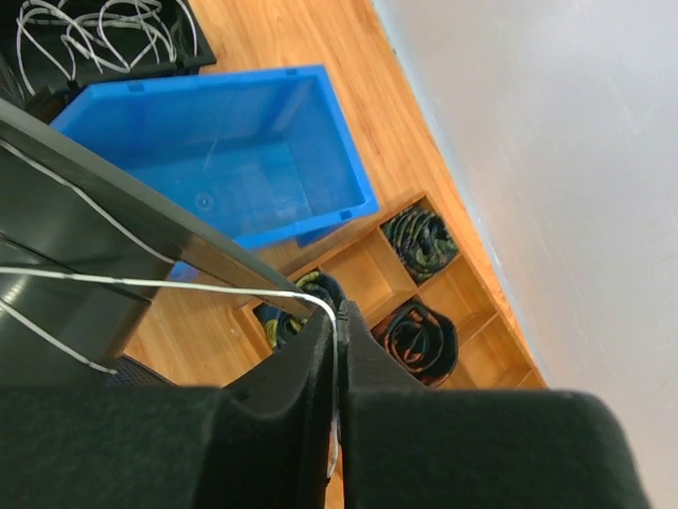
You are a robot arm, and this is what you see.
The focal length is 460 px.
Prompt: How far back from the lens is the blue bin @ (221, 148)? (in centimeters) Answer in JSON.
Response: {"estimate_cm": 49.1}

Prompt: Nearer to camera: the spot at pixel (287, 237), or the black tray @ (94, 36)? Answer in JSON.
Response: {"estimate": "spot at pixel (287, 237)"}

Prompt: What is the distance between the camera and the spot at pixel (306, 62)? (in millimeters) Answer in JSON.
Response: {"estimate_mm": 565}

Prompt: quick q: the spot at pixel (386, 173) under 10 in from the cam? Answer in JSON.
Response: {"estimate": false}

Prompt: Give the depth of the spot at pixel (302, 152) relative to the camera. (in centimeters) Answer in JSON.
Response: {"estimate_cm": 50.0}

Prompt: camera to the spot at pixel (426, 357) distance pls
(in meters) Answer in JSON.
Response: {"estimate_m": 0.485}

